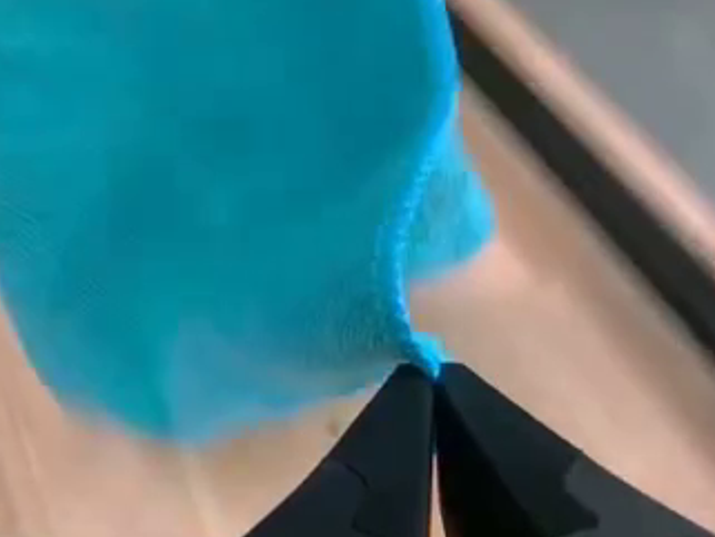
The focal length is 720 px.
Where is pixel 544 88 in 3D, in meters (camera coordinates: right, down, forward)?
(0.087, -0.084, 0.336)

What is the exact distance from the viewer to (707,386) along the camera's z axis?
0.255m

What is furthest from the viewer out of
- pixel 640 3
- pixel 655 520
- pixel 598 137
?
pixel 640 3

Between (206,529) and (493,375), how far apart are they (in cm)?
11.5

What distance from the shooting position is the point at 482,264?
0.291 m

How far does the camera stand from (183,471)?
26.0 cm

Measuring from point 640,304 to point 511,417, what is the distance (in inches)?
8.23

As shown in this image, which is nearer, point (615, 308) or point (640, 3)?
point (615, 308)

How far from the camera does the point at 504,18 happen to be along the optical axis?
363 millimetres

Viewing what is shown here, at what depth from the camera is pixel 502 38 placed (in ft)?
1.164

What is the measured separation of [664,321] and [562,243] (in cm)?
4.9

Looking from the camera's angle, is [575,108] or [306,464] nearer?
[306,464]

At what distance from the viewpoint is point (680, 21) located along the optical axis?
1.540 metres

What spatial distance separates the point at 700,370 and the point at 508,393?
6.9 centimetres

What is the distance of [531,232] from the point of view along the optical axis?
0.969 feet

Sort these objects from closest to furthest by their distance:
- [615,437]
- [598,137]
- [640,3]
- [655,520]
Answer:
[655,520], [615,437], [598,137], [640,3]

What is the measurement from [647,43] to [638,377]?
1.452 meters

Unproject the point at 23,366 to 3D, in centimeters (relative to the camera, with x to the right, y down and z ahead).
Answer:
(-13.3, 3.9, 28.8)

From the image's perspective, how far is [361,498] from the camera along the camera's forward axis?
0.065 meters

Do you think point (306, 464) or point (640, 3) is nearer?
point (306, 464)

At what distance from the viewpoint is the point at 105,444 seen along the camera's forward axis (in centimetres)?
26.8

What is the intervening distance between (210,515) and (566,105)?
230mm

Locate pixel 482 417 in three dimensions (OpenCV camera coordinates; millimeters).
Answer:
(15, 18, 85)
